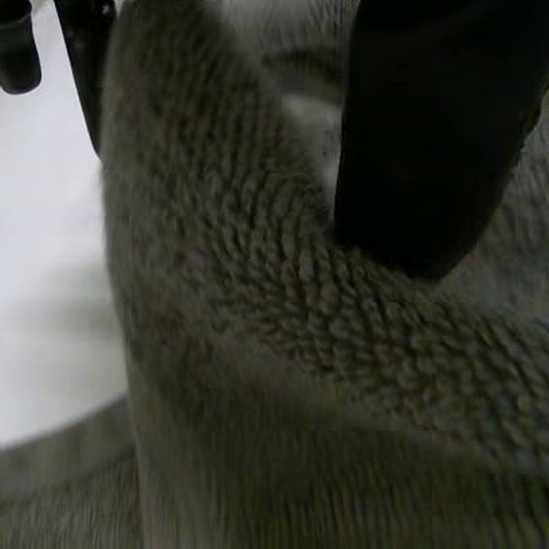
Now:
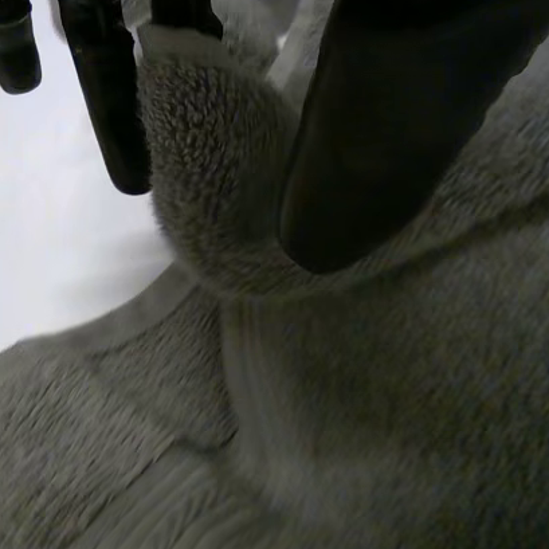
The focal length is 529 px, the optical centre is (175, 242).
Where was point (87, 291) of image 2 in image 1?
[38, 374]
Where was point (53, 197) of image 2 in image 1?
[37, 253]
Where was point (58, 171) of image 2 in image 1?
[52, 226]
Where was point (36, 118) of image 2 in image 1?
[49, 164]
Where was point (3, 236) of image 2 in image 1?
out of view
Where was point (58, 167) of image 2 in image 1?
[53, 221]
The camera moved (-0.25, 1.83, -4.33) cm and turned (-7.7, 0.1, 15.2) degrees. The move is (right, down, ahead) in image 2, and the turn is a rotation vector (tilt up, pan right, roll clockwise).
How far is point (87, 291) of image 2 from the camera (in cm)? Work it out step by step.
Same point in image 1: (38, 374)
Lens distortion: small
Corrected for the turn = (38, 374) rotated by (7.7, -0.1, -15.2) degrees = (70, 332)
Disparity in y = 332 - 291 = 41 px
Pixels from centre = 332 - 242 = 90 px
Depth = (focal length · move down - pixels from centre · move ahead) / disparity = (529 · 1.83 - 90 · (-4.33)) / 41 = (968.07 - (-389.7)) / 41 = 1357.77 / 41 = 33.1 cm
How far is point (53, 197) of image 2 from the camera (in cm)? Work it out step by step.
Same point in image 1: (37, 253)
Lens distortion: small
Corrected for the turn = (37, 253) rotated by (7.7, -0.1, -15.2) degrees = (34, 219)
Disparity in y = 219 - 197 = 22 px
Pixels from centre = 219 - 242 = -23 px
Depth = (focal length · move down - pixels from centre · move ahead) / disparity = (529 · 1.83 - (-23) · (-4.33)) / 22 = (968.07 - 99.59) / 22 = 868.48 / 22 = 39.5 cm
